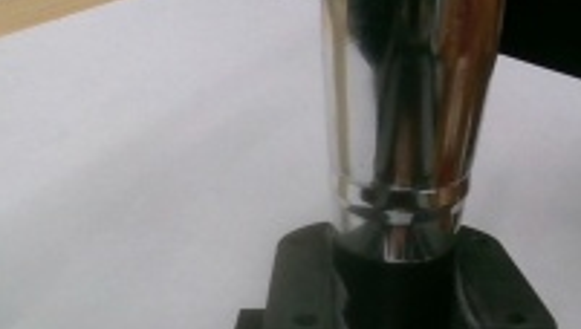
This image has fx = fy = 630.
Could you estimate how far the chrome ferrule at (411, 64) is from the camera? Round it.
about 0.07 meters
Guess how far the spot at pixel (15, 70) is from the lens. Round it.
about 0.39 meters
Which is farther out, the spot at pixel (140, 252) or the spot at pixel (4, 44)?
the spot at pixel (4, 44)
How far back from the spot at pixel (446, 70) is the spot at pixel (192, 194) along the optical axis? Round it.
about 0.24 meters
